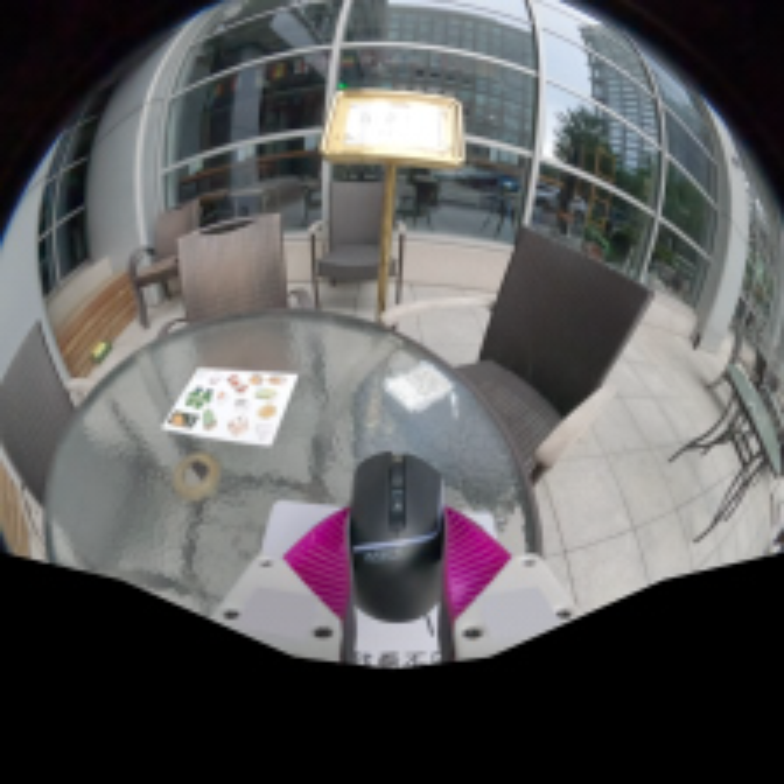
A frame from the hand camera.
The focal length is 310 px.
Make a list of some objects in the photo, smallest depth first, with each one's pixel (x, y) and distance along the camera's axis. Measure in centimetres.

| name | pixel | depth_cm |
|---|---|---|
| beige tape roll | [194, 477] | 34.0 |
| white paper sheet | [243, 407] | 44.1 |
| brown wicker chair | [558, 323] | 87.5 |
| brown wicker chair | [229, 267] | 109.3 |
| brown wicker chair | [176, 222] | 192.8 |
| brown wicker chair | [355, 208] | 199.6 |

